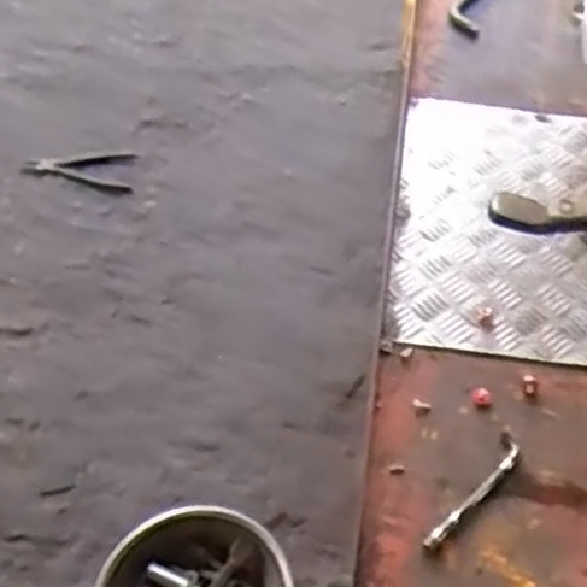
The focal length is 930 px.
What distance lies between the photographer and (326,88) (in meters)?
1.908

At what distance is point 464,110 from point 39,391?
31.12 inches

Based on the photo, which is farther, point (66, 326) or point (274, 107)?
point (274, 107)

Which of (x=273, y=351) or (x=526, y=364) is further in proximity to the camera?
(x=273, y=351)

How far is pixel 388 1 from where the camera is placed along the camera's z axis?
6.471ft

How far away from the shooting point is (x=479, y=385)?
3.524ft

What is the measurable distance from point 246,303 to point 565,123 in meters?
0.628

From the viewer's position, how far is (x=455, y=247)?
1.177 metres

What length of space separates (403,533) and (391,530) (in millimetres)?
13

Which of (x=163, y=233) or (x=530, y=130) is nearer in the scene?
(x=530, y=130)

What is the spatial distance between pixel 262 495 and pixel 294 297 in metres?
0.362

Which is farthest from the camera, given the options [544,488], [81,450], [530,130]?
[81,450]

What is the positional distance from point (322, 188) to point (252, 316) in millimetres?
296

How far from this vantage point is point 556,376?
1.091 m

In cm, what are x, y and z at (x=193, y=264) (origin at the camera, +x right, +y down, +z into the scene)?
(-17.5, -5.1, 166.0)

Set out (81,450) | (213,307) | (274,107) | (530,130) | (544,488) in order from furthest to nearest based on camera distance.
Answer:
1. (274,107)
2. (213,307)
3. (81,450)
4. (530,130)
5. (544,488)

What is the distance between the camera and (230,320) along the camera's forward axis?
161.8 cm

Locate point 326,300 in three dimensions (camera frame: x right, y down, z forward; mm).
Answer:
(58, 13, 1630)

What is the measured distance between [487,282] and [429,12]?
0.507 meters

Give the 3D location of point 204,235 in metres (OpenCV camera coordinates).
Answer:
(-0.159, -0.104, 1.691)

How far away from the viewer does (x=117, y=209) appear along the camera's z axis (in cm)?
169.8

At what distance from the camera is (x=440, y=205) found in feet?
3.974

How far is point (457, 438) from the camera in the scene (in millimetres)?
1044
